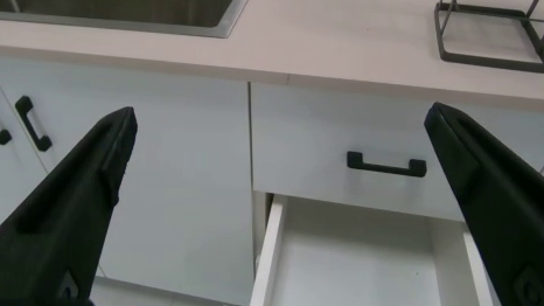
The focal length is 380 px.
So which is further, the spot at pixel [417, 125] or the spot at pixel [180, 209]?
The spot at pixel [180, 209].
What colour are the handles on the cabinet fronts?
Black
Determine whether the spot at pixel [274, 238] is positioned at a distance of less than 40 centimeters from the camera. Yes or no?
No.
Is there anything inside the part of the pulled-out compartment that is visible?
No, it looks empty
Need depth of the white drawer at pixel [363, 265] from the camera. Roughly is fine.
About 71 centimeters.
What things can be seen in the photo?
Sink, countertop, cabinets, drawers, handles, metal frame, gripper fingers
